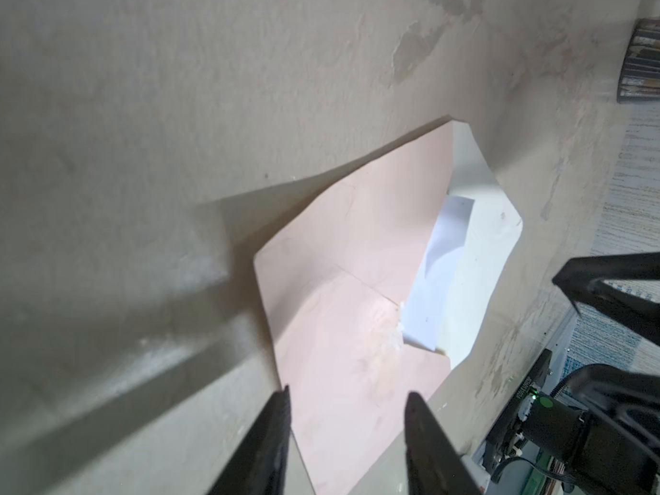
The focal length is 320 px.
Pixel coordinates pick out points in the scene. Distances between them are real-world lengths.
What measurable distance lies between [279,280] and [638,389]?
118 mm

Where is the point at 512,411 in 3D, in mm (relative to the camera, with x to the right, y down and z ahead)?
(233, 193, 410)

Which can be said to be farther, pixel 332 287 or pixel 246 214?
pixel 332 287

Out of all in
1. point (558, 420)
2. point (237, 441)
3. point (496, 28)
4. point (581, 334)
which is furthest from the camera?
point (581, 334)

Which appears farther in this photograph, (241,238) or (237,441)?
(237,441)

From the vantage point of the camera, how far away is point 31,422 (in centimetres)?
7.5

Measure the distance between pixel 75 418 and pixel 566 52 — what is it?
0.309 m

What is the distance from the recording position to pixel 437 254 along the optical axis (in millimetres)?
163

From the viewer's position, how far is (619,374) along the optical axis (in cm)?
10.3

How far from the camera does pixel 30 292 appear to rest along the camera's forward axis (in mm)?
67

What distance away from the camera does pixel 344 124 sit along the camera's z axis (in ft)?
0.342

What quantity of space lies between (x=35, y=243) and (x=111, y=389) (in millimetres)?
38

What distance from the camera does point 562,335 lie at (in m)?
0.562

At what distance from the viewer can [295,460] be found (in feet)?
0.473

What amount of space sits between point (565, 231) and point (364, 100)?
369 mm

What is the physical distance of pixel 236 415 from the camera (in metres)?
0.113

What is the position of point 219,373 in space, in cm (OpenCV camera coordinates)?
(-3.4, 3.6, 10.3)

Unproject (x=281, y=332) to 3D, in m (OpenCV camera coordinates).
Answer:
(-0.016, 0.027, 0.114)

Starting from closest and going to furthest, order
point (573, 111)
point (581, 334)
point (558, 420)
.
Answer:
point (573, 111), point (558, 420), point (581, 334)

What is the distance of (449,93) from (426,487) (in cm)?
13.3

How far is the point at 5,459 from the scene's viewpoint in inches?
2.93

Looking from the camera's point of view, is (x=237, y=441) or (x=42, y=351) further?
(x=237, y=441)

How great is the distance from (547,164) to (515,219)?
0.234ft
